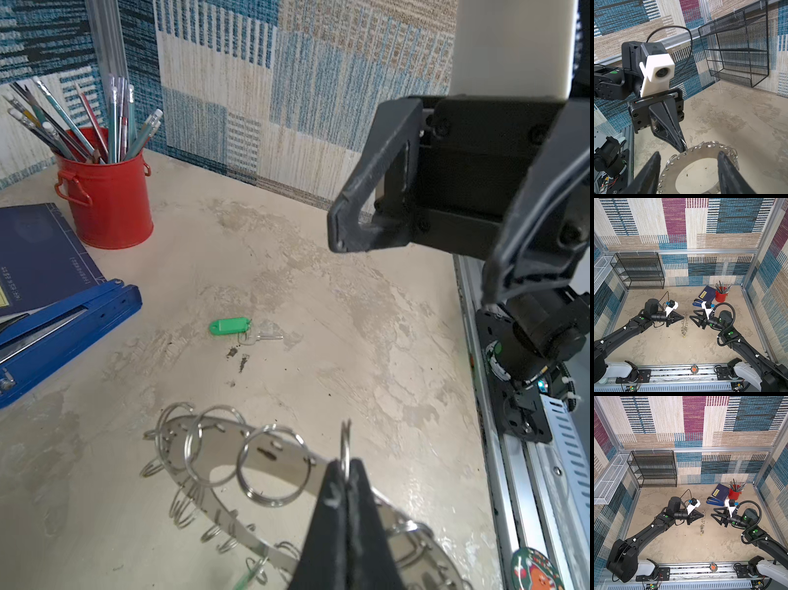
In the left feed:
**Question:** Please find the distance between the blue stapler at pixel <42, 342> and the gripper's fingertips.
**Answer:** Roughly 14in

